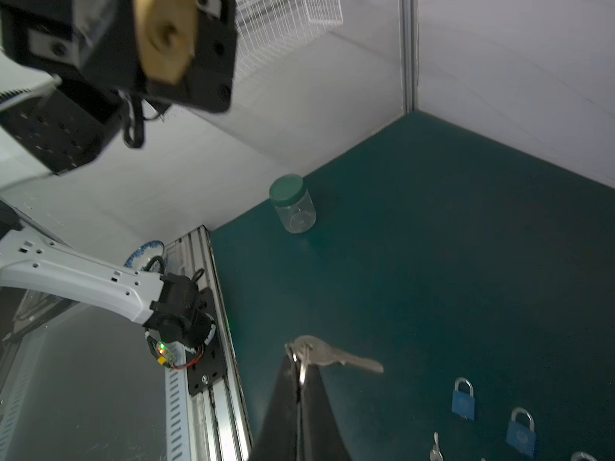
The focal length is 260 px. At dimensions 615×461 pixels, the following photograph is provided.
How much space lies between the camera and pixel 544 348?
1.181 ft

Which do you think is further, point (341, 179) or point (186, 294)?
point (341, 179)

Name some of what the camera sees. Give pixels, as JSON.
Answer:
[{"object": "silver key", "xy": [350, 362]}, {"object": "clear jar", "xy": [291, 204]}]

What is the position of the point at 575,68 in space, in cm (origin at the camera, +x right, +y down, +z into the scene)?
(44.6, -25.5, 43.8)

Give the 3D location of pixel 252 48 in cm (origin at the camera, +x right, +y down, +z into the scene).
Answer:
(-11.9, -36.9, 54.6)

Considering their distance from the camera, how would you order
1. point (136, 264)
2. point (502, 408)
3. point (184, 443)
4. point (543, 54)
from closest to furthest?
point (502, 408) → point (184, 443) → point (543, 54) → point (136, 264)

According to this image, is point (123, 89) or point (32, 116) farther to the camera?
point (32, 116)

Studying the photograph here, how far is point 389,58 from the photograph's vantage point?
27.87 inches

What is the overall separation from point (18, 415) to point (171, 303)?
46.4 cm

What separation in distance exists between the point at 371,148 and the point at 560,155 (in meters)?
0.395

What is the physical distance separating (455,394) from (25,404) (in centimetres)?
82.2

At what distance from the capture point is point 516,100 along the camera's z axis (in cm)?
54.6

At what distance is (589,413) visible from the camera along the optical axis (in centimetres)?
31.3

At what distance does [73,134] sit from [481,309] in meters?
0.530

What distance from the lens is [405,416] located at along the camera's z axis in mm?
357

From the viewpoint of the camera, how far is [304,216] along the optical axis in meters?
0.585

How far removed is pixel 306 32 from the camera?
0.563 m

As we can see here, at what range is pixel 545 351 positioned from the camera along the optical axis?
0.358 m
